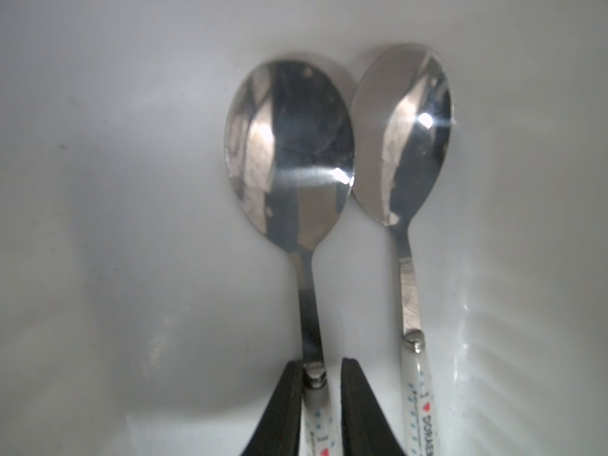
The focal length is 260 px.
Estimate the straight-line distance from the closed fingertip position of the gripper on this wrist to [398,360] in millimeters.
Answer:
33

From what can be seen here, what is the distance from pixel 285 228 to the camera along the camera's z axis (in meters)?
0.079

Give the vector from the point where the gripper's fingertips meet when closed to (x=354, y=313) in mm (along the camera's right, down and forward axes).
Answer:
(12, -21, 0)

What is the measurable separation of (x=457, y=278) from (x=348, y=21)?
94 millimetres

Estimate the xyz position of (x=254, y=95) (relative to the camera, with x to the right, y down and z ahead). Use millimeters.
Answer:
(-13, -32, 67)

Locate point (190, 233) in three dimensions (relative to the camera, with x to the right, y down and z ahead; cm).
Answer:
(-3.3, 0.2, 7.6)

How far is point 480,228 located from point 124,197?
0.117 m

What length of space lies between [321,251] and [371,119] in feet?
0.138

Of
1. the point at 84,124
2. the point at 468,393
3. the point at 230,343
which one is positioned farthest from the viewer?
the point at 468,393

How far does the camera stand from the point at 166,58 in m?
0.064

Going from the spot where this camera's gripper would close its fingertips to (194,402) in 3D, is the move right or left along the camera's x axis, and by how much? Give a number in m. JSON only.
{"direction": "left", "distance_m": 0.044}

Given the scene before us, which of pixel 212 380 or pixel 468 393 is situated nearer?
pixel 212 380

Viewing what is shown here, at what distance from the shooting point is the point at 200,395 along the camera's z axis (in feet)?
0.290

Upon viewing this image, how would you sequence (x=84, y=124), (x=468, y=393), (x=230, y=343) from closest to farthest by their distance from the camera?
1. (x=84, y=124)
2. (x=230, y=343)
3. (x=468, y=393)

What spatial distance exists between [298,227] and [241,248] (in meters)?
0.019

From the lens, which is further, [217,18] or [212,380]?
[212,380]

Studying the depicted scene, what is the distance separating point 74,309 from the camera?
75 mm

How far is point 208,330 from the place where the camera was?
0.084 m

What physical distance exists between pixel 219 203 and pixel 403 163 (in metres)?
0.058

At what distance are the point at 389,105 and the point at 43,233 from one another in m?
0.097

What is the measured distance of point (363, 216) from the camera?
88 mm

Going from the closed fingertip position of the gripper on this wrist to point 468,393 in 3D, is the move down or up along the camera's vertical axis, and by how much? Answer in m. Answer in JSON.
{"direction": "down", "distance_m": 0.020}

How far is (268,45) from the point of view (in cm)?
6.8

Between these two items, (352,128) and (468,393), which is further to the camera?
(468,393)

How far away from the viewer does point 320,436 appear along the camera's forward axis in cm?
9.4

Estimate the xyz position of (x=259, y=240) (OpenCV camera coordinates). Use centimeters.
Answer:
(-1.4, 0.4, 8.2)

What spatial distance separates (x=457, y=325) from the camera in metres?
0.106
